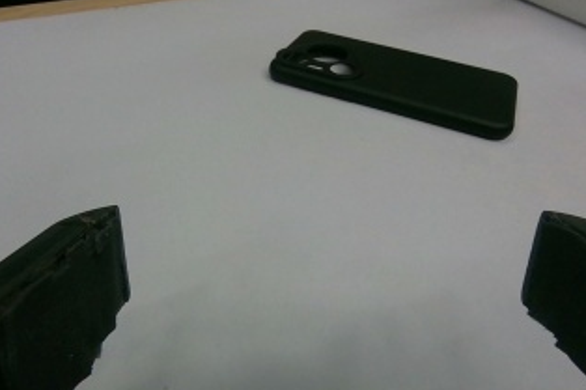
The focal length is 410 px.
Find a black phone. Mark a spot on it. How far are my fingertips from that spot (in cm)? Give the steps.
Where the fingertips would meet: pixel (321, 236), depth ≈ 11.4 cm
Black phone: pixel (396, 81), depth ≈ 27.3 cm
Ahead = object depth − fingertip depth = 27.3 − 11.4 = 15.9 cm
Right of the fingertips ≈ 6.4 cm
Down from the fingertips ≈ -9.4 cm
Straight-line distance = √(ahead² + right² + down²) = √(15.9² + 6.4² + (-9.4)²) = 19.5 cm
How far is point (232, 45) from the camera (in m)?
0.322
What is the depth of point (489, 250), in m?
0.187
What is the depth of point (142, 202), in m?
0.199
